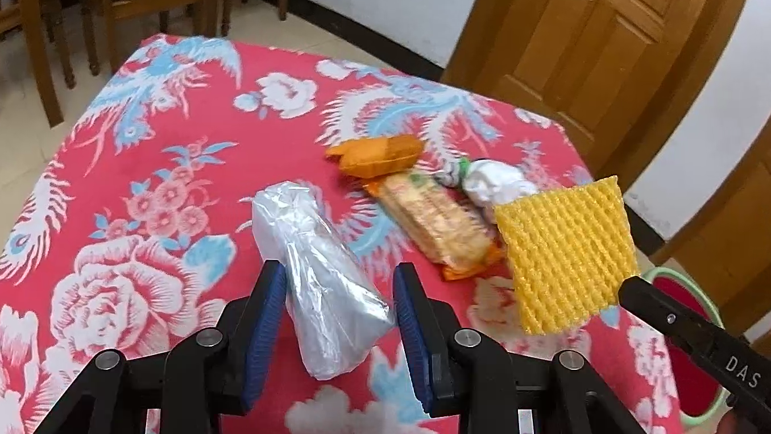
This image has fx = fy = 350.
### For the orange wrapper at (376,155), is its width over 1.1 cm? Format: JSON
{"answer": true}

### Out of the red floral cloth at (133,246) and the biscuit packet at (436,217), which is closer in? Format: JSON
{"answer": "red floral cloth"}

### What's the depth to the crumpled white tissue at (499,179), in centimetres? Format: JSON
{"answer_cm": 25.4}

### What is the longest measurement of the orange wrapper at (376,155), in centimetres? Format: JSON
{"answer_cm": 5.7}

